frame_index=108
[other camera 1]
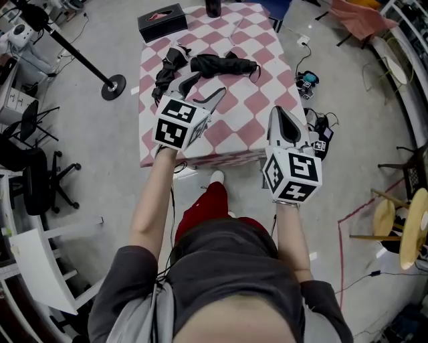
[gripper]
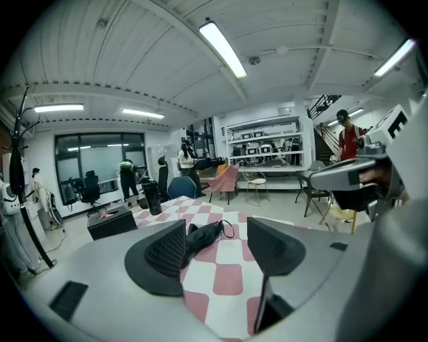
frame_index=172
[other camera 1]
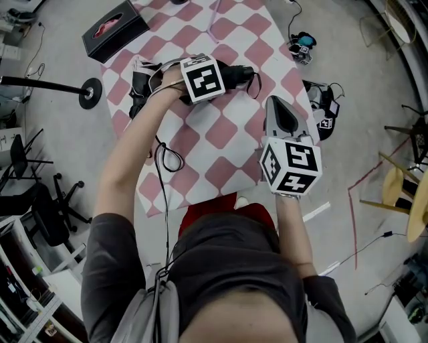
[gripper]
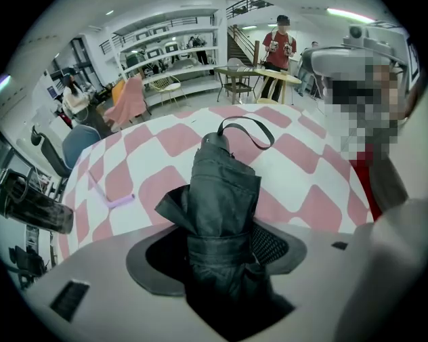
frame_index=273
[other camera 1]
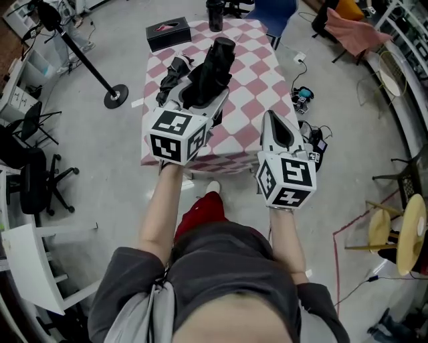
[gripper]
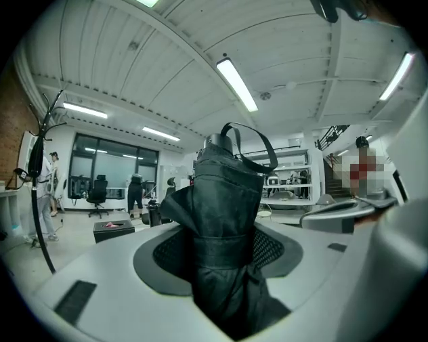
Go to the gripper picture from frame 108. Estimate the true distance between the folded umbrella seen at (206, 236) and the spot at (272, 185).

2.59 m

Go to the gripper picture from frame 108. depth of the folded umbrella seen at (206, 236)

0.28 m

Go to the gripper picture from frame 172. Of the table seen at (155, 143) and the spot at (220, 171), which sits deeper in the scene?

The table seen at (155, 143)

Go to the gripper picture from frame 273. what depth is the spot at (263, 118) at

2.52 m

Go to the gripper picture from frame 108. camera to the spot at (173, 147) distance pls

4.45 m

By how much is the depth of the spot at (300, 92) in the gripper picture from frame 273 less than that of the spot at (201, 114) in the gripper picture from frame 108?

2.17 m

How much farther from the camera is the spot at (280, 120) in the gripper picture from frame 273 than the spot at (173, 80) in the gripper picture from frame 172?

0.58 m

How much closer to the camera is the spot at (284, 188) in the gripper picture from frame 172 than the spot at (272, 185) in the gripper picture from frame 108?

2.25 m

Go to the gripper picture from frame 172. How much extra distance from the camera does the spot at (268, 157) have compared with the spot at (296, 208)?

0.04 m

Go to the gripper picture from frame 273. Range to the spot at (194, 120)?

2.79 m

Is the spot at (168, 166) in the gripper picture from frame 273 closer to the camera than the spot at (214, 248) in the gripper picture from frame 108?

Nope

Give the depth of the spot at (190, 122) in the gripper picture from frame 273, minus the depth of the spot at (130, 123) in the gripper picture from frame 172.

1.12 m

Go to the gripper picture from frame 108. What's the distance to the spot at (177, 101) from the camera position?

2.63 m

